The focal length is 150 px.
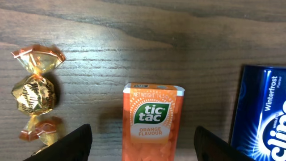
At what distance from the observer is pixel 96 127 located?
10.9 cm

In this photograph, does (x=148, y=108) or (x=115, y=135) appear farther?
(x=115, y=135)

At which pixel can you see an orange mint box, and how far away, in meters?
(153, 121), 0.091 meters

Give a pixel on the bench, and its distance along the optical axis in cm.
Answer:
[147,41], 9.9 cm

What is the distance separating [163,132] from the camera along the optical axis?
9.3 cm

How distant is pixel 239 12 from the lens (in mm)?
99

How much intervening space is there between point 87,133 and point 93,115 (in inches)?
0.79

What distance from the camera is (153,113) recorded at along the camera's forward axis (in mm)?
91

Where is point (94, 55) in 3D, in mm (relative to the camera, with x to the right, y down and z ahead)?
(-31, -17, 99)

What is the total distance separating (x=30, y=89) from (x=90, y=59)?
4.2 cm

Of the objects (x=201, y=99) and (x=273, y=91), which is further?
(x=201, y=99)

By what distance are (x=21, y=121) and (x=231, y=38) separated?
0.16m

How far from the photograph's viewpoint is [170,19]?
0.10 meters

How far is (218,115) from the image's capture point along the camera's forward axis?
0.370ft

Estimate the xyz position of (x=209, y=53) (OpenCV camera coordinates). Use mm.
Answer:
(50, -20, 103)

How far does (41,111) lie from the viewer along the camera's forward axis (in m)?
0.10

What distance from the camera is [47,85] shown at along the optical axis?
0.10m

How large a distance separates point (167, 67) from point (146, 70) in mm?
15
